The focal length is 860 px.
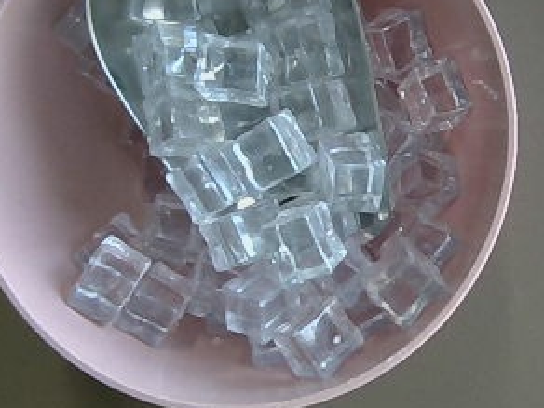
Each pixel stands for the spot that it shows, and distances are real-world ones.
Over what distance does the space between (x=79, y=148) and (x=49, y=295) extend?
0.236 ft

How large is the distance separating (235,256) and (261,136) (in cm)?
4.5

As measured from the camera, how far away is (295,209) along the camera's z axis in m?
0.315

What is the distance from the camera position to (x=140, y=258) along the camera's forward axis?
0.346m

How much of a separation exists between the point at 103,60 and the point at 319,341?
0.129 m

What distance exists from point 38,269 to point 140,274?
3.7 cm

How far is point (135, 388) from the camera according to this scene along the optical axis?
1.004 ft

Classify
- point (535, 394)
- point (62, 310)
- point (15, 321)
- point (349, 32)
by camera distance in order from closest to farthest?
point (349, 32) → point (62, 310) → point (535, 394) → point (15, 321)

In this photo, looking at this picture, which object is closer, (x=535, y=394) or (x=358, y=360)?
(x=358, y=360)

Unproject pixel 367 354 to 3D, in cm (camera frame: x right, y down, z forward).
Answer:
(3.5, 5.5, 31.1)

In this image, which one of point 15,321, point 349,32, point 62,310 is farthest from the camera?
point 15,321

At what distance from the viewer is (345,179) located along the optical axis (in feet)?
1.015

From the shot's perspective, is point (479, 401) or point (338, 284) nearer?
point (338, 284)

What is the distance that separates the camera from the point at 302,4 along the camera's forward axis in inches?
12.57

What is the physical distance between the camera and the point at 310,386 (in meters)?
0.308

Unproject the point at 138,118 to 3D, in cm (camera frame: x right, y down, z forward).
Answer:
(-4.9, -3.2, 32.9)

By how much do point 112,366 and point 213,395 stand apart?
37mm

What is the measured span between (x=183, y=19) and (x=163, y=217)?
79 mm

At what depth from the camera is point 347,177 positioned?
30.9cm

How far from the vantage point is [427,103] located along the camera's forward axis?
345 millimetres

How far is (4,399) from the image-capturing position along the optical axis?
415 mm

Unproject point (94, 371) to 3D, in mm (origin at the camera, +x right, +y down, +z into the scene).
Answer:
(-61, 58, 309)
